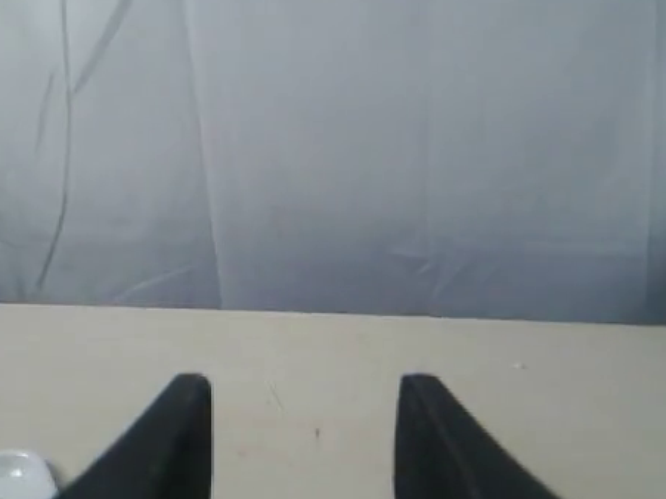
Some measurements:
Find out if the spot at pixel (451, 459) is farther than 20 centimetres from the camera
no

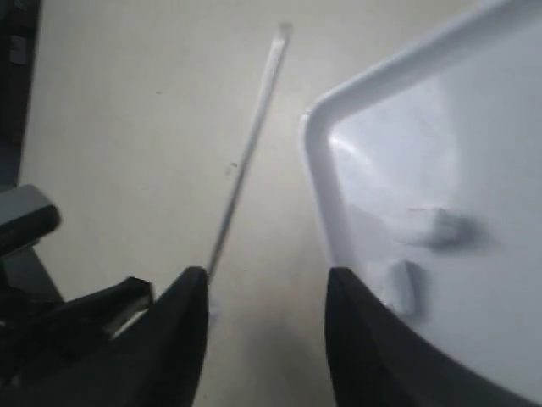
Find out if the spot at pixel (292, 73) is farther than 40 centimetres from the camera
no

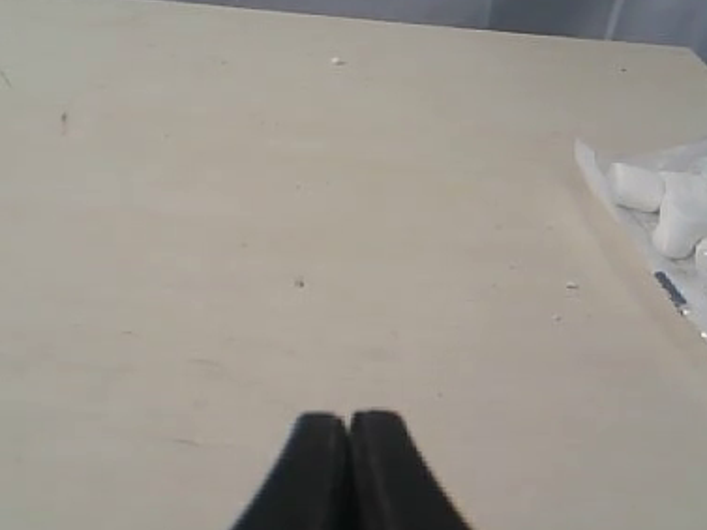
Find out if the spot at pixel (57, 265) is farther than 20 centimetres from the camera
yes

